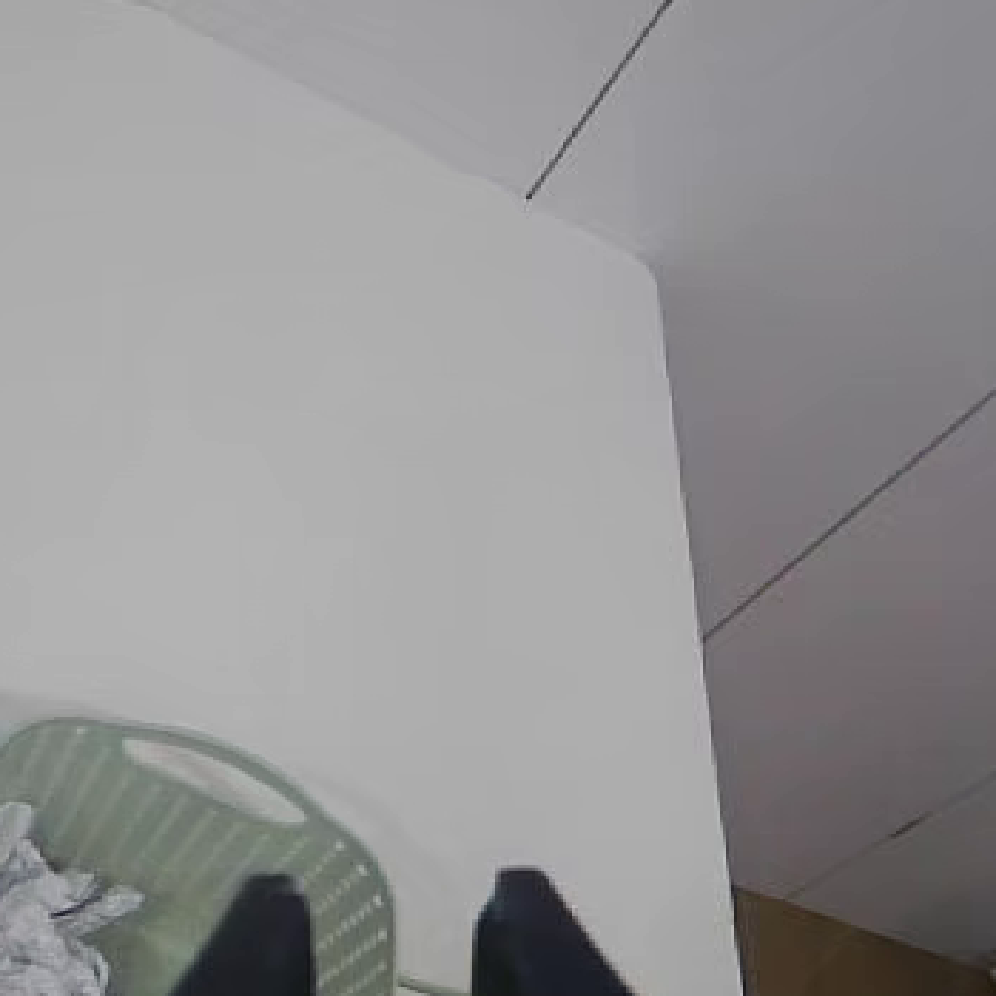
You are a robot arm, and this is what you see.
What distance along the pointing axis separates the jaws from the basket @ [342, 934]?
Options: 29.8 centimetres | 45.6 centimetres
=> 29.8 centimetres
The basket @ [342, 934], relative to the gripper: left side or right side?
Options: right | left
=> left
In the wrist image, what vertical offset does the basket @ [342, 934] have from the end effector's pointing axis?
Options: up: 22.9 centimetres | down: 22.9 centimetres
=> down: 22.9 centimetres
